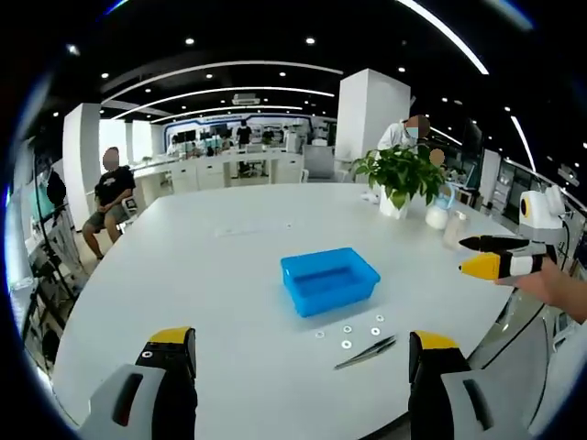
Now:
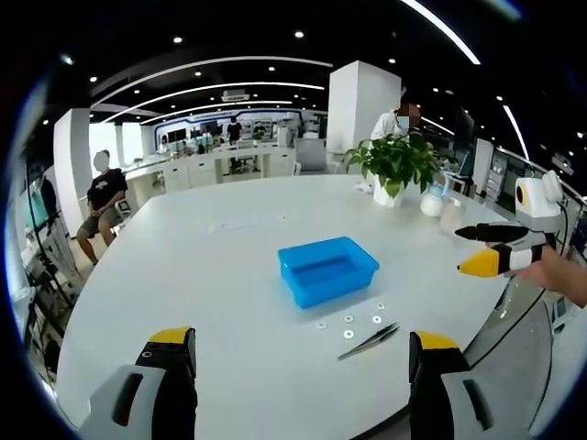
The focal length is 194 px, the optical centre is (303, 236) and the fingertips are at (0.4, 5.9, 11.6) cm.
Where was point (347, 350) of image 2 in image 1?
[344, 360]
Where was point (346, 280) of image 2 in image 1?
[347, 292]
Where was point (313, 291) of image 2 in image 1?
[314, 300]
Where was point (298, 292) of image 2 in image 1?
[299, 301]
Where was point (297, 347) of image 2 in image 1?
[296, 355]
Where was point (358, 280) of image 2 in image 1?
[359, 291]
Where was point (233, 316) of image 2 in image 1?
[235, 321]
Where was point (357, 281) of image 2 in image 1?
[358, 293]
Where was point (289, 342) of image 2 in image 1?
[288, 349]
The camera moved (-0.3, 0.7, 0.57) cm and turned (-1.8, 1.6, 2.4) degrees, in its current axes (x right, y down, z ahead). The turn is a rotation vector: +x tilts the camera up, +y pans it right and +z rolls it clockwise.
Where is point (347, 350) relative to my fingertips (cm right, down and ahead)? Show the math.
In image 1: (344, 360)
Lens distortion: too large to triangulate
Depth by eye ≈ 25.0 cm
Right of the camera ≈ 6.5 cm
Down from the camera ≈ 17.3 cm
Offset = (right, down, depth) - fingertips = (6.5, 17.3, 25.0) - (0.4, 5.9, 11.6) = (6.1, 11.4, 13.4) cm
Would the fingertips close on that exact spot? no
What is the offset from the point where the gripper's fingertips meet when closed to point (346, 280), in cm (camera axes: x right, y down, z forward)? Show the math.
In image 1: (347, 292)
Lens distortion: small
With the camera's turn undone = (347, 292) rotated by (1.8, -1.6, -2.4) degrees = (343, 283)
Disparity in x = 343 - 346 = -3 px, too small to triangulate
Depth by eye ≈ 33.0 cm
Right of the camera ≈ 7.5 cm
Down from the camera ≈ 7.9 cm
Offset = (right, down, depth) - fingertips = (7.5, 7.9, 33.0) - (0.4, 5.9, 11.6) = (7.1, 2.0, 21.4) cm
Would the fingertips close on that exact spot? no
